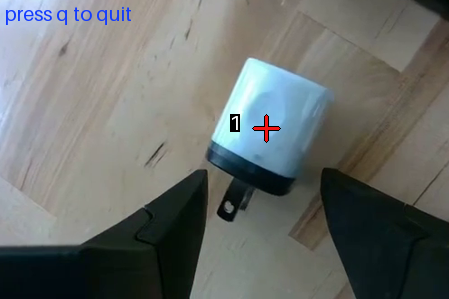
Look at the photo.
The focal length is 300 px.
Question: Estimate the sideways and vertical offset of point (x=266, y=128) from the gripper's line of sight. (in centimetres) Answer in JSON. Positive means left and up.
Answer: {"left_cm": 0.4, "up_cm": 2.8}

